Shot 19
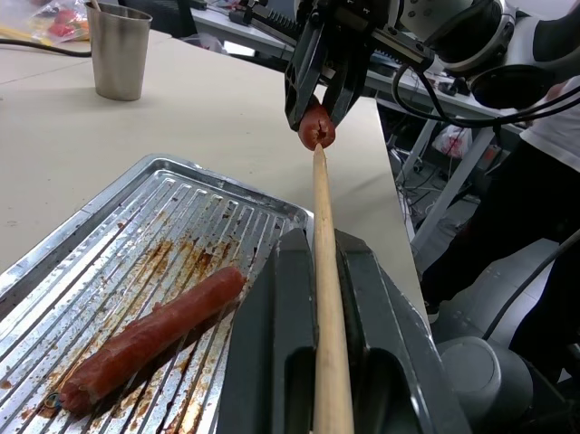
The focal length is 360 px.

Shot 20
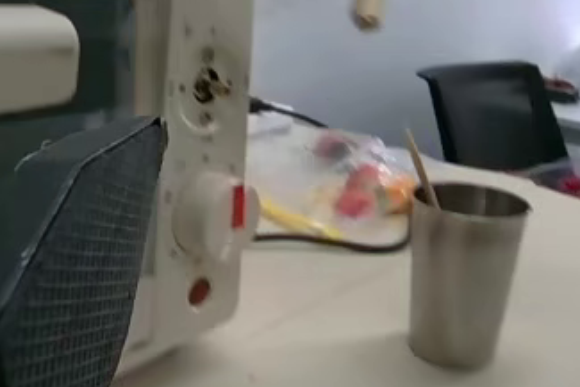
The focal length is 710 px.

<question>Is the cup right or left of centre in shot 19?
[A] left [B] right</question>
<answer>[A]</answer>
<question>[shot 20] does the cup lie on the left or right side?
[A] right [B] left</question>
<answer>[A]</answer>
